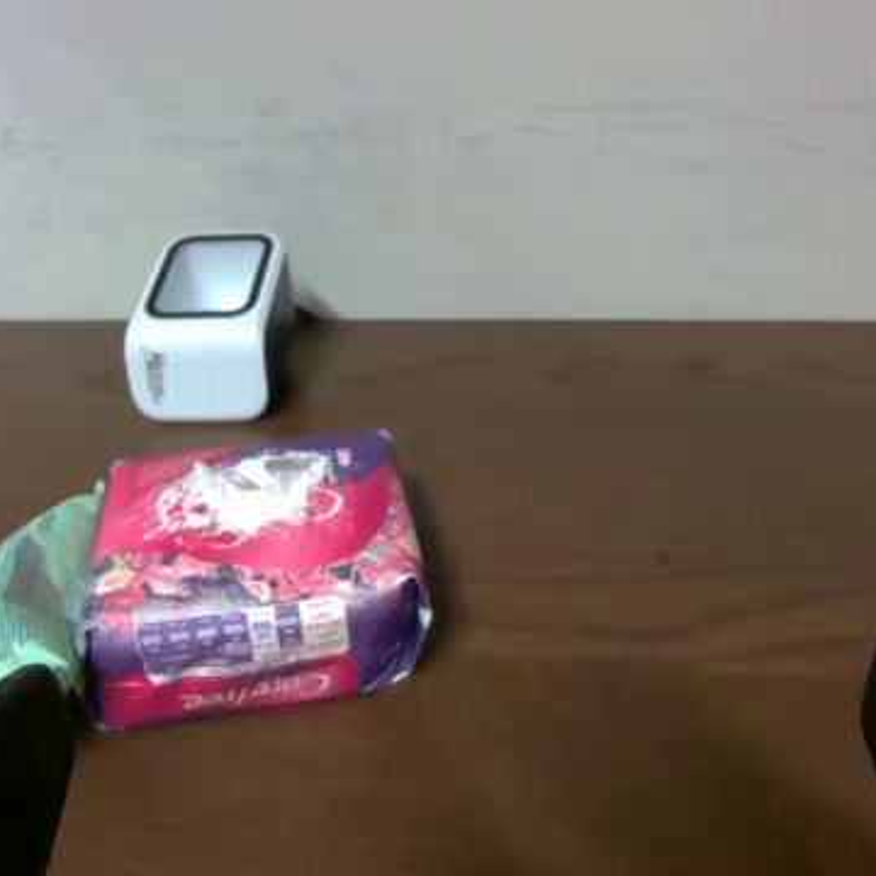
### teleop here, will the pink-and-purple packet fit between the pads at 5 cm open? Answer yes or no.
no

